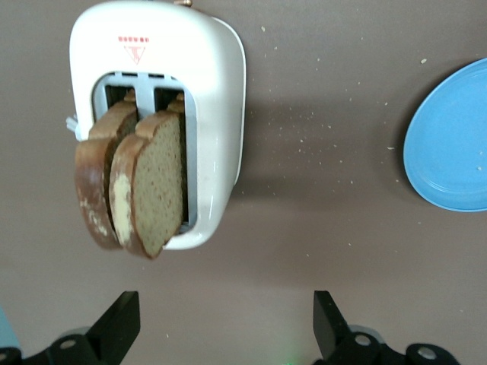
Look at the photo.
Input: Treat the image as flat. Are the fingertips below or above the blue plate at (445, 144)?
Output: Below.
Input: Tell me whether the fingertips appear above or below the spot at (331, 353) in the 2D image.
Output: Above.
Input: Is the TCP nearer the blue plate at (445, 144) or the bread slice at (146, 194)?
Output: The bread slice.
